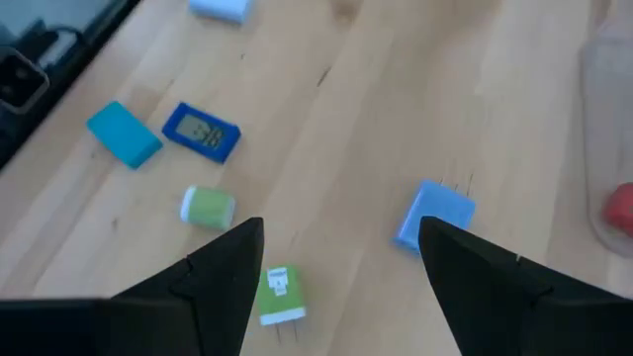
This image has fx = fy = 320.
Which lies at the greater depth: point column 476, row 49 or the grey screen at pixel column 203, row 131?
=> point column 476, row 49
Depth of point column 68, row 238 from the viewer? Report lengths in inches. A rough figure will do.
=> 11
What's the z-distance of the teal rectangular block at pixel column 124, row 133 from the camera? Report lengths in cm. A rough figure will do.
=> 29
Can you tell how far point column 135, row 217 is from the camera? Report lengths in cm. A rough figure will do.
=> 28
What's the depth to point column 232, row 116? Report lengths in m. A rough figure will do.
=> 0.31
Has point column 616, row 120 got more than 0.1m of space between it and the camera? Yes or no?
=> Yes
